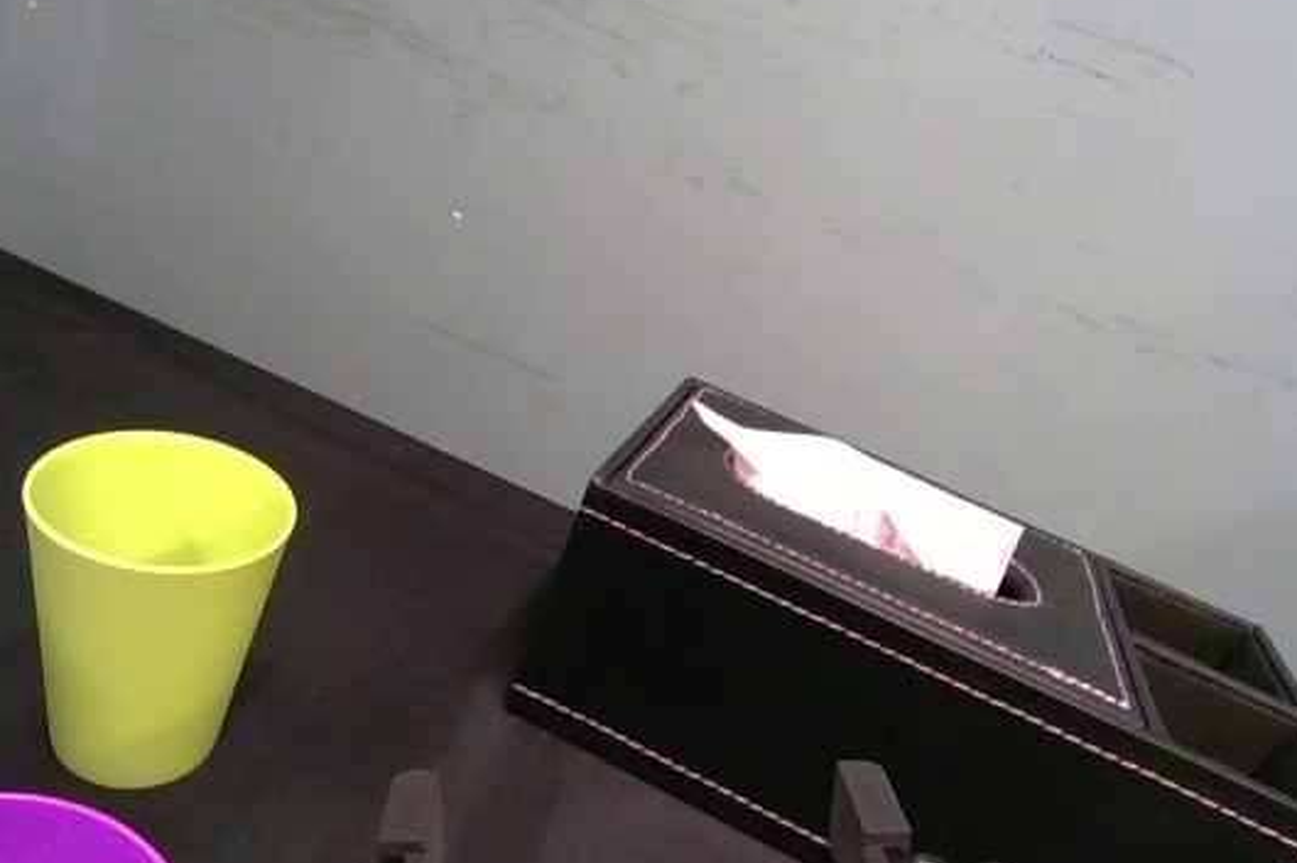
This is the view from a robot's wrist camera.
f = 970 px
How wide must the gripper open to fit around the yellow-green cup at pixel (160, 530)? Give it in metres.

Approx. 0.053m

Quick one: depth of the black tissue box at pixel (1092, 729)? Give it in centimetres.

Approx. 26.4cm

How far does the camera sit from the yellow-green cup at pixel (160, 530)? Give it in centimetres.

Approx. 27.5cm

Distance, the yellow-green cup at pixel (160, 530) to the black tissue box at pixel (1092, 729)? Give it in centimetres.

Approx. 26.7cm

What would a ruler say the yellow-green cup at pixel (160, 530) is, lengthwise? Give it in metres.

Approx. 0.095m

